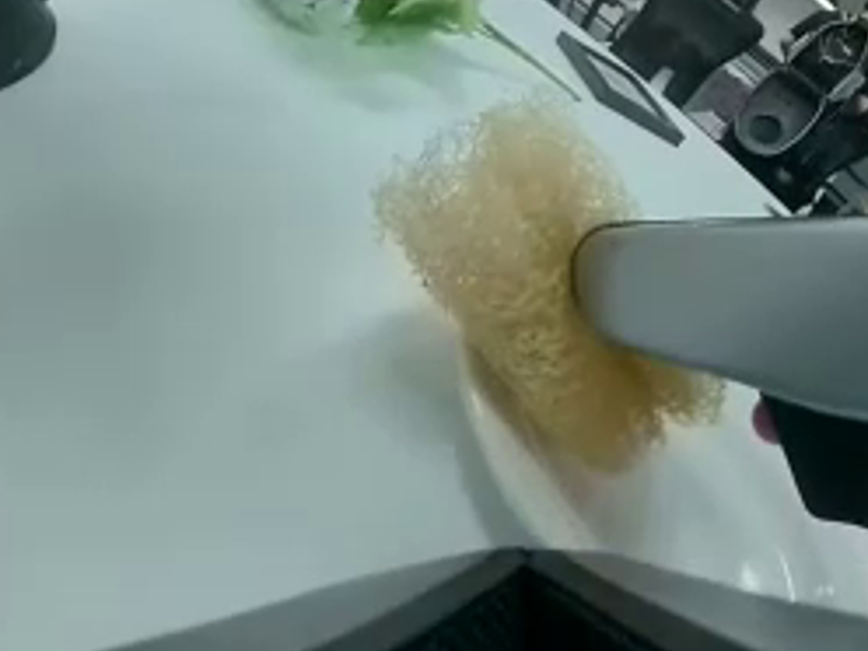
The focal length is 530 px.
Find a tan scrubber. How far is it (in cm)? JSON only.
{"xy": [491, 211], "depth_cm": 11.5}
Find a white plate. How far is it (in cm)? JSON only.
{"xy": [715, 509], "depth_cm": 15.9}
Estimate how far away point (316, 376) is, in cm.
11.9
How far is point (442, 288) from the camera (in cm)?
12.1
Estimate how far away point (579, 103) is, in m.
0.413
